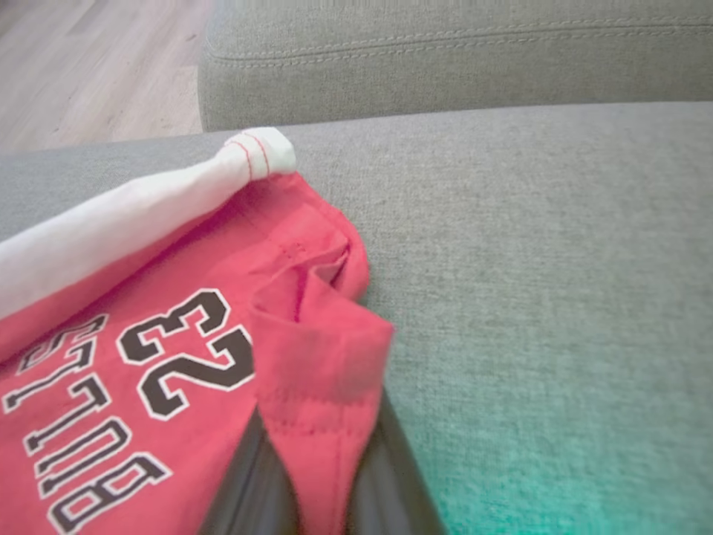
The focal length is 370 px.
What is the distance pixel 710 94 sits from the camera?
27.0 centimetres

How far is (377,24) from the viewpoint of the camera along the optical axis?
27.7cm

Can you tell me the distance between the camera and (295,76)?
0.298 meters

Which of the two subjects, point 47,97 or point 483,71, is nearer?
point 483,71

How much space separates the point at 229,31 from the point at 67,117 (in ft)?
3.049

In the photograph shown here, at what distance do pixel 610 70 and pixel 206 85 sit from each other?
1.033ft

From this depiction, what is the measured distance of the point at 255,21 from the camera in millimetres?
302

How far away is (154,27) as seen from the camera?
3.638 feet

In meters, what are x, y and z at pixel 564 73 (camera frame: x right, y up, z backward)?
(0.144, 0.134, -0.275)

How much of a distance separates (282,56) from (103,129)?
0.825m

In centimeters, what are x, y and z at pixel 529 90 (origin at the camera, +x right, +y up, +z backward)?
(12.3, 12.7, -28.3)

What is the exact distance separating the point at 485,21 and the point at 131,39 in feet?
4.135

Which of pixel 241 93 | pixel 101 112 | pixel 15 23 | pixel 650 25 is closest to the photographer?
pixel 650 25

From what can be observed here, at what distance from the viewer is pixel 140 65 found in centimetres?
100.1

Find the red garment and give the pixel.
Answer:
(90, 371)

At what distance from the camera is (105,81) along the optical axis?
99.1 centimetres

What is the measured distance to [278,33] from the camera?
29.3 cm

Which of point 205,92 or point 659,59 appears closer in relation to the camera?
point 659,59
